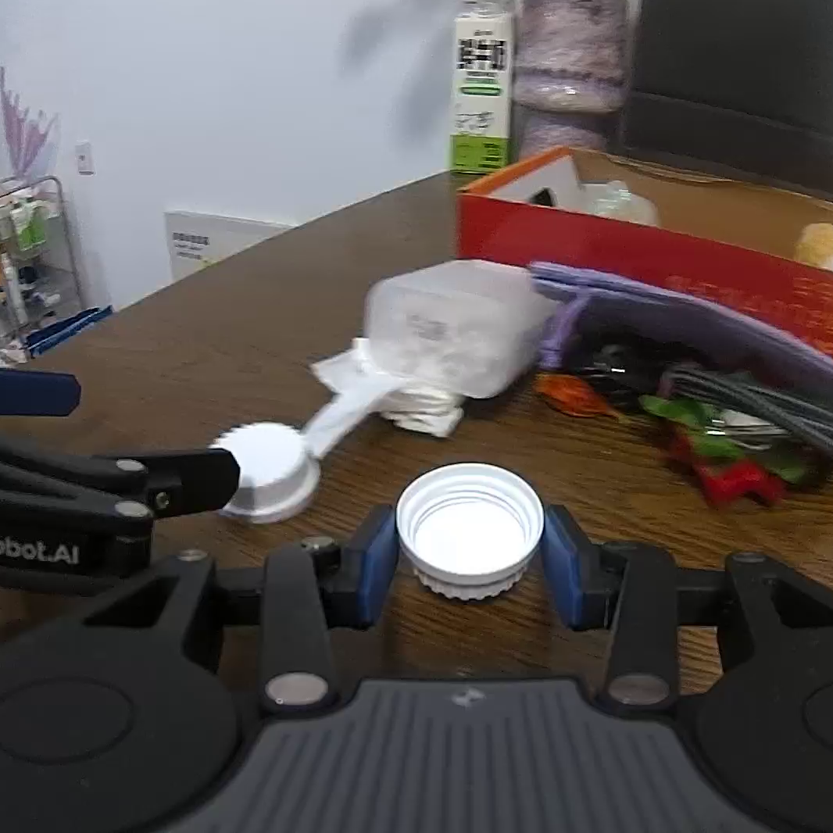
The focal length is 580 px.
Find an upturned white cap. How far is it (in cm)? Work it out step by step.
Position in the image: (470, 531)
Endpoints: (465, 462), (478, 600)
Size in pixels = sqrt((478 - 465)^2 + (600 - 462)^2) = 139 px
Real size: about 3.7 cm
Depth = focal length * real size / size in pixels = 580 * 3.7 / 139 = 15.4 cm
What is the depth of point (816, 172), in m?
0.507
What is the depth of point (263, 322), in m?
0.330
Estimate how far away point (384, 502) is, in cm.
20.7
